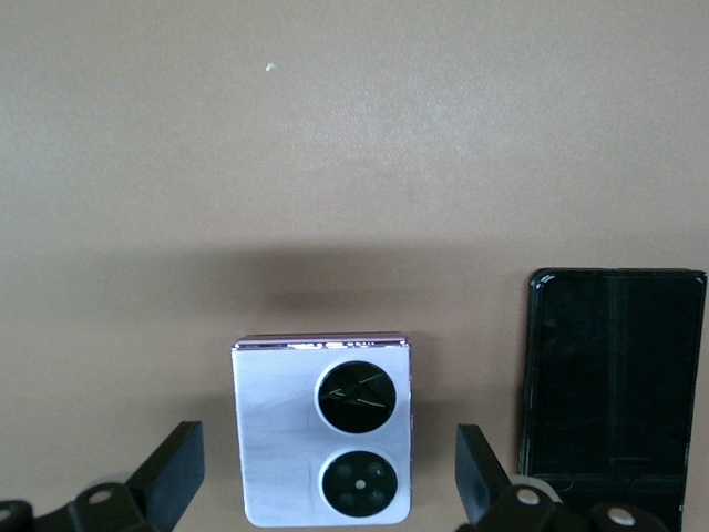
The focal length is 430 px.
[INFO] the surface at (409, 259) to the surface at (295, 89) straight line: 0.084 meters.
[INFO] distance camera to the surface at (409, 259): 0.184 meters.
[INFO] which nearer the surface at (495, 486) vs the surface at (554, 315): The surface at (495, 486).
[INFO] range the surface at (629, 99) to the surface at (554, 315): 0.093 meters.
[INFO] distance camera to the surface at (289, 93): 0.173 meters.
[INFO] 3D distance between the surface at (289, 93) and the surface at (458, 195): 0.080 meters.
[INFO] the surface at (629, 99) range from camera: 0.173 meters.
